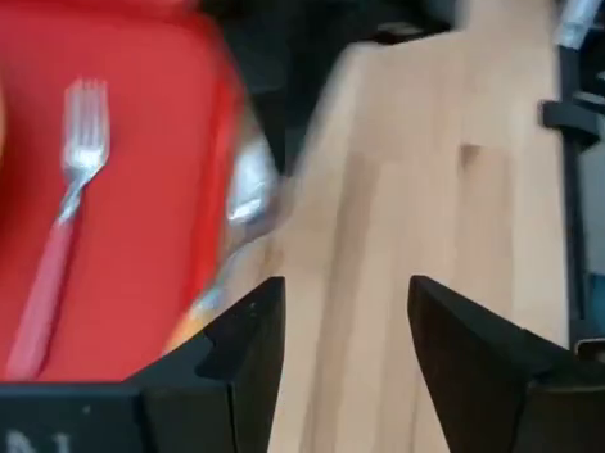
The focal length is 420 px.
> After a pan to centre the red tray at (130,40) that stops halfway, on which side of centre does the red tray at (130,40) remain, left or right?
left
> Suppose two copies of the fork at (87,105) slid sideways at the same speed in opposite directions. Which way, right or left, is the one that exits the photo last going?
right
> If each object's y is its pixel distance from the top edge of the image, which is farther from zero, the fork at (87,105) or the pink-red handle at (27,357)?
the pink-red handle
> For someone looking through this camera's viewfinder, is the pink-red handle at (27,357) on their left or right?
left
